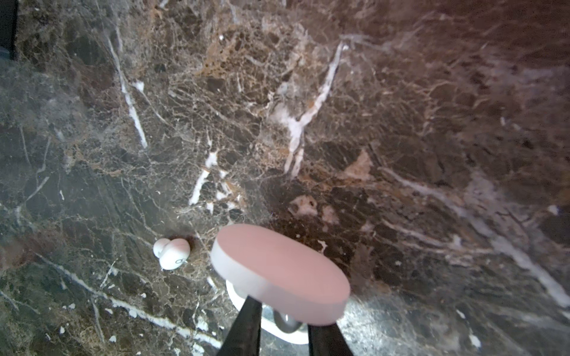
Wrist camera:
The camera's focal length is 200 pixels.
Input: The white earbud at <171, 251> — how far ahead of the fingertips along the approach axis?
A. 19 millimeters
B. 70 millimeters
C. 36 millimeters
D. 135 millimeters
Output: C.
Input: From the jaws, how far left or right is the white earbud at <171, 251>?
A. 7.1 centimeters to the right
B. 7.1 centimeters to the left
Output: B.
